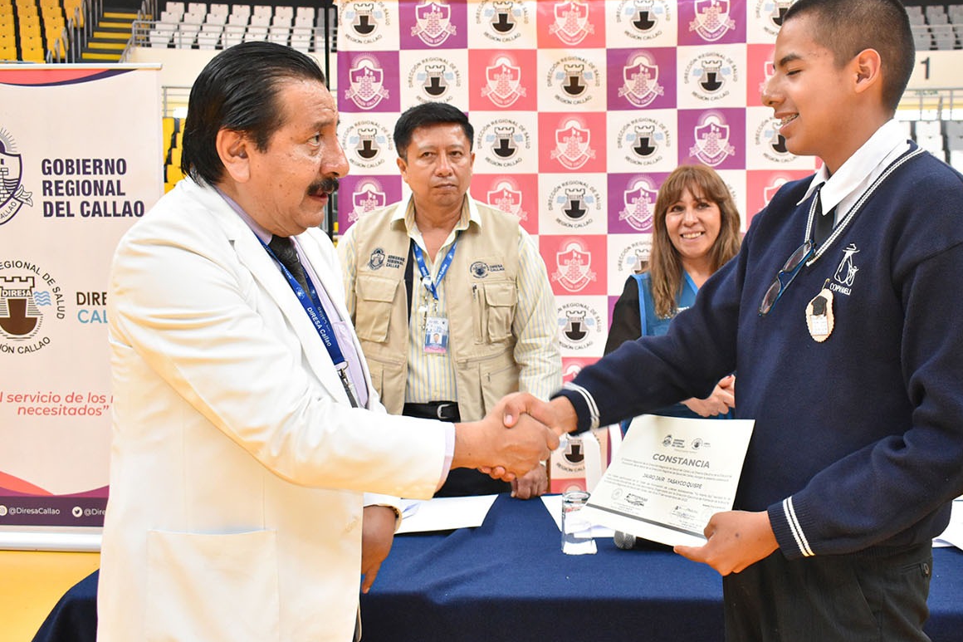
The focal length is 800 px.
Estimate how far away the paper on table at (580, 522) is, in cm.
222.3
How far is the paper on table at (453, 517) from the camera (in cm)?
218.2
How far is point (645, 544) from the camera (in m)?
1.954
